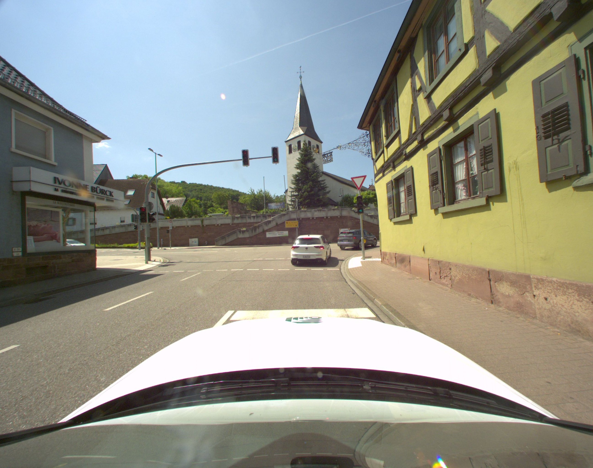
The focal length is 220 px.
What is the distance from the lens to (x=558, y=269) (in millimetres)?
2881

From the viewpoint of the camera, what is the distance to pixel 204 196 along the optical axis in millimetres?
73869

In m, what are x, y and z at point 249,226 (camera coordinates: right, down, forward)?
(-8.69, -1.12, 38.10)

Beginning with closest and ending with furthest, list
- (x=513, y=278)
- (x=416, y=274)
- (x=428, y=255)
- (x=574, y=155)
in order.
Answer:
(x=574, y=155), (x=513, y=278), (x=428, y=255), (x=416, y=274)

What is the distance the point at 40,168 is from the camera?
8.25m

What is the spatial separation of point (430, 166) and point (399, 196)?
2.43 meters

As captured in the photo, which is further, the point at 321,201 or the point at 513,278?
the point at 321,201

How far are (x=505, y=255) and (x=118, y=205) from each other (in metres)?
14.7

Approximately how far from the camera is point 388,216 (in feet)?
28.3

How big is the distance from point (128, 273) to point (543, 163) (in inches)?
513

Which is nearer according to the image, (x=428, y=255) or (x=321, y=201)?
(x=428, y=255)

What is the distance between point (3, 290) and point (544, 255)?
42.5 feet

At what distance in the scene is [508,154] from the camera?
3441 millimetres

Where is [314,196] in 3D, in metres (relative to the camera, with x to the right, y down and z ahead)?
(2.54, -6.60, 40.65)

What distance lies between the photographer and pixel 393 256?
8.18 meters

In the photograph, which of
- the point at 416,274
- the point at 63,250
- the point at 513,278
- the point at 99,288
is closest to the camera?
the point at 513,278

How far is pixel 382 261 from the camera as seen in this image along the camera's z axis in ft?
30.6

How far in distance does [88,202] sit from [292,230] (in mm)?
26464

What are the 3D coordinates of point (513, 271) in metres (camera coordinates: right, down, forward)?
(3.33, 0.60, 3.46)

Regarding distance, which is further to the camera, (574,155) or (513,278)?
(513,278)

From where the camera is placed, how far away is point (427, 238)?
19.5 ft

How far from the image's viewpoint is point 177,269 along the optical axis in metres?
10.4

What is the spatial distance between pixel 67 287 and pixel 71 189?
4.30 metres
